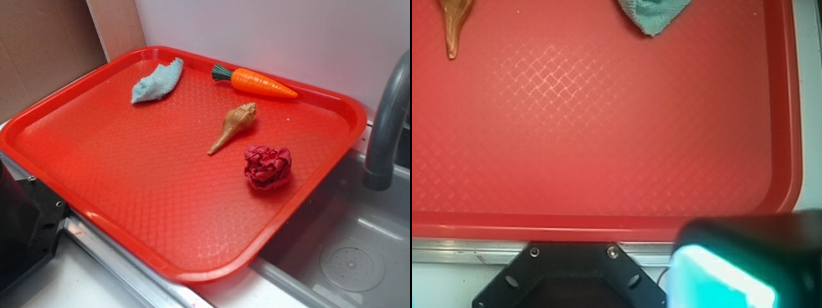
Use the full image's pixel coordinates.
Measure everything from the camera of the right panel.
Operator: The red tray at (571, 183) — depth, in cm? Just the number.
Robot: 29.0
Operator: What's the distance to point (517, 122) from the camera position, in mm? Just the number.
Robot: 282
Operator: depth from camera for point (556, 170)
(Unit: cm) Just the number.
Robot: 28.7
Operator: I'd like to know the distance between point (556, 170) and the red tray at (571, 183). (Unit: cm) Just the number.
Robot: 1.6
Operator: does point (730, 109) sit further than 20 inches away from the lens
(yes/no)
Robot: No
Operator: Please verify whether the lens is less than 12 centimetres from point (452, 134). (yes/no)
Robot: No
